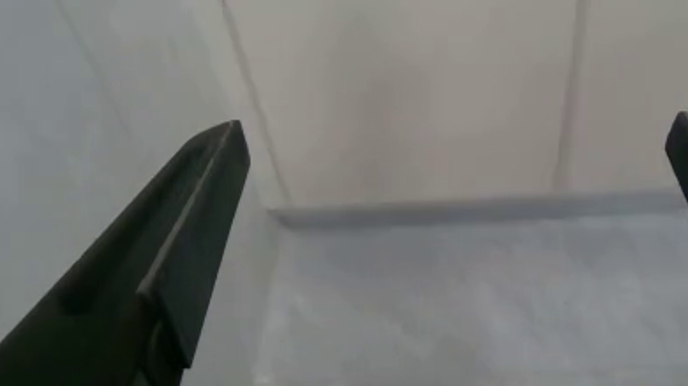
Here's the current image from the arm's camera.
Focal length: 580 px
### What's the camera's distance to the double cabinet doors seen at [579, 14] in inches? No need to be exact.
Close to 22 inches.

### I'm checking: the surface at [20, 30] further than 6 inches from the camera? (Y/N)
Y

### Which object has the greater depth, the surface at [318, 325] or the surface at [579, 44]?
The surface at [318, 325], it's more distant.

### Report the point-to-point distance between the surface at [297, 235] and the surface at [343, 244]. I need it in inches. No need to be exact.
~3 inches

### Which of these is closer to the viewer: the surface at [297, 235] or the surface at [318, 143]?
The surface at [318, 143], I think.

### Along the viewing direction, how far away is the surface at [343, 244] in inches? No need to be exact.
I'd say 34 inches.

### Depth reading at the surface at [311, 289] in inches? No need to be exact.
It's roughly 32 inches from the lens.

